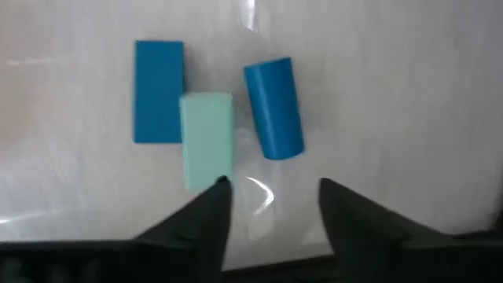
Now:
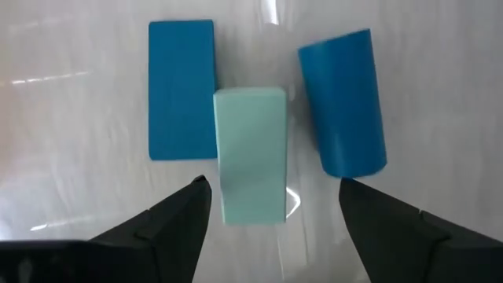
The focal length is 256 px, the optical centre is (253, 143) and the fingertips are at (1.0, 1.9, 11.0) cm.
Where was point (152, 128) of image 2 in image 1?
[137, 119]
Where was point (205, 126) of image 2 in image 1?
[175, 119]
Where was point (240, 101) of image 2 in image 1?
[199, 102]
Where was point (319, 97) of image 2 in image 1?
[257, 103]
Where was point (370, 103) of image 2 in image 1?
[290, 107]
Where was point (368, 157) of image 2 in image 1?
[290, 144]
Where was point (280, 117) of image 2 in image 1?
[228, 117]
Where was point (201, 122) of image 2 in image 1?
[172, 116]
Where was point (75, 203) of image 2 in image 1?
[69, 177]
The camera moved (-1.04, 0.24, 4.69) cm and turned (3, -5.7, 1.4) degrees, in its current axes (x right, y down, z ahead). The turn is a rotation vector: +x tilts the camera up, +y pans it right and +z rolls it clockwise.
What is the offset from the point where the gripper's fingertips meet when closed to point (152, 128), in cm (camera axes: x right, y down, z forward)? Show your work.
Same point in image 1: (137, 119)
Lens distortion: small
Corrected for the turn = (137, 119) rotated by (-3, 5.7, -1.4) degrees = (166, 136)
Disparity in x = 166 - 152 = 14 px
Pixels from centre = 166 - 253 = -87 px
Depth = (focal length · move right - pixels from centre · move ahead) / disparity = (256 · (-1.04) - (-87) · 4.69) / 14 = (-266.24 - (-408.03)) / 14 = 141.79 / 14 = 10.1 cm
Right of the camera = (x - centre x) · depth / focal length = (152 - 253) · 10.1 / 256 = -4.0 cm
Down from the camera = (y - centre y) · depth / focal length = (128 - 143) · 10.1 / 256 = -0.6 cm
Offset = (right, down, depth) - fingertips = (-4.0, -0.6, 10.1) - (1.0, 1.9, 11.0) = (-5.0, -2.5, -0.9) cm
Is that point where the fingertips would close? no
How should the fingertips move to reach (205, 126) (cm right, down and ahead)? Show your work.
Same point in image 1: (175, 119)
Lens distortion: small
Corrected for the turn = (175, 119) rotated by (-3, 5.7, -1.4) degrees = (202, 134)
Disparity in y = 134 - 126 = 8 px, too small to triangulate
Depth by eye ≈ 10.8 cm
Right of the camera = (x - centre x) · depth / focal length = (205 - 253) · 10.8 / 256 = -2.0 cm
Down from the camera = (y - centre y) · depth / focal length = (126 - 143) · 10.8 / 256 = -0.7 cm
Offset = (right, down, depth) - fingertips = (-2.0, -0.7, 10.8) - (1.0, 1.9, 11.0) = (-3.0, -2.6, -0.2) cm
Is that point where the fingertips would close? no
